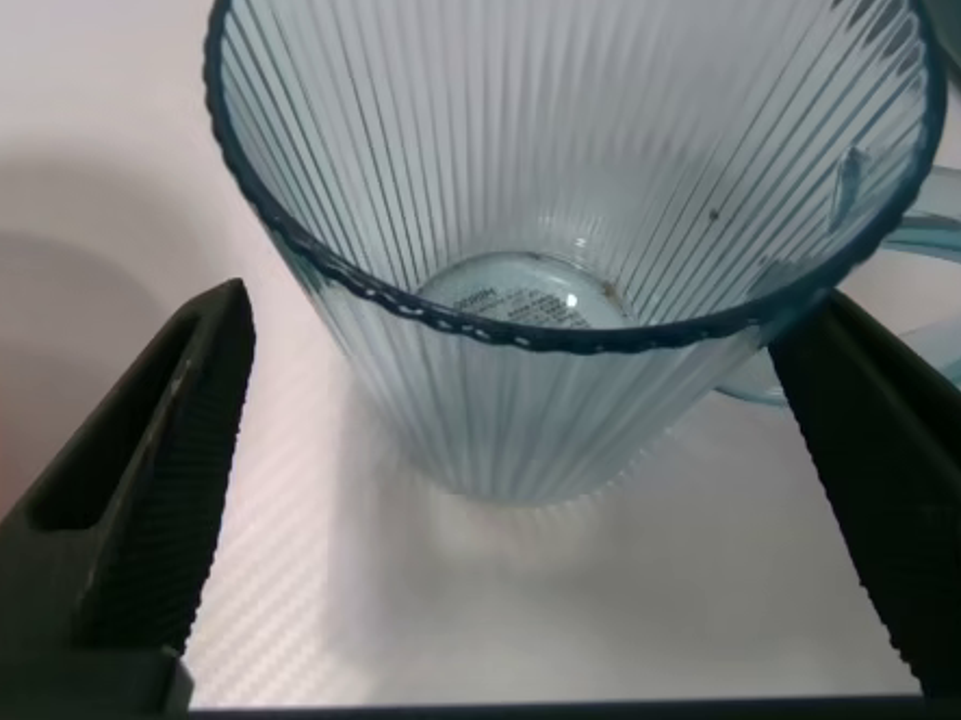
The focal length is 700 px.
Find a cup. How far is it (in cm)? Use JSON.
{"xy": [608, 254], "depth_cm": 17.0}
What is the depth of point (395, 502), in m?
0.17
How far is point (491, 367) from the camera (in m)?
0.08
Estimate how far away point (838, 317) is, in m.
0.10
